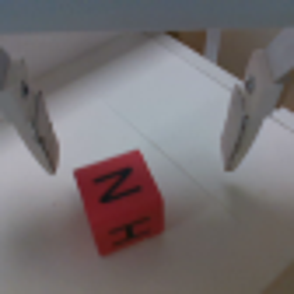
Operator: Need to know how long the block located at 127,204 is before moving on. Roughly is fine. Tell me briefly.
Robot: The longest measurement of the block located at 127,204 is around 4cm.
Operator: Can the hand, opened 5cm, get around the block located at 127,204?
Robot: yes
